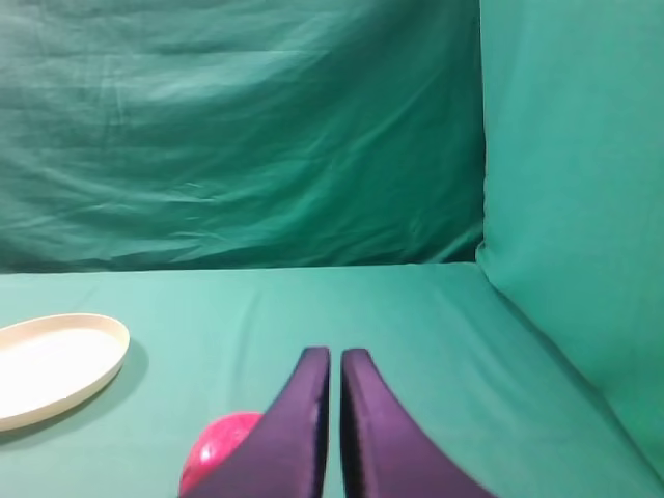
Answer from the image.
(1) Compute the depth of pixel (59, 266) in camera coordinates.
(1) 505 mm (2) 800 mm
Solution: 2
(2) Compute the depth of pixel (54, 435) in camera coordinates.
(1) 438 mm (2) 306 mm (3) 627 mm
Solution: 1
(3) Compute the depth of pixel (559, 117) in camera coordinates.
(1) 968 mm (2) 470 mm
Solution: 2
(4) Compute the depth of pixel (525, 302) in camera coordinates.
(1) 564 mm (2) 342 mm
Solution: 1
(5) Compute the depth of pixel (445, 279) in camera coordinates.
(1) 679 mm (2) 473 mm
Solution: 1
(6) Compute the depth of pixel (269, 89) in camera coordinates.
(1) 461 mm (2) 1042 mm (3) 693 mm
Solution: 3
